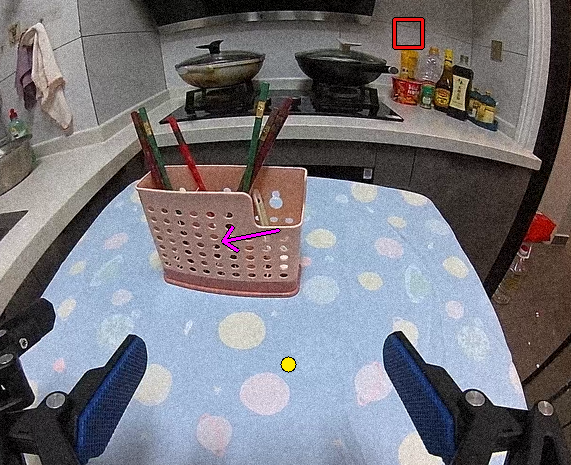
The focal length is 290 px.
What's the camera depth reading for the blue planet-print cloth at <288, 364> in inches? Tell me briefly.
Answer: It's about 11.2 inches away.
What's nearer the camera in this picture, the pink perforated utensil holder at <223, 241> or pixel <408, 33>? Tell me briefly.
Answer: It looks like the pink perforated utensil holder at <223, 241> is nearer.
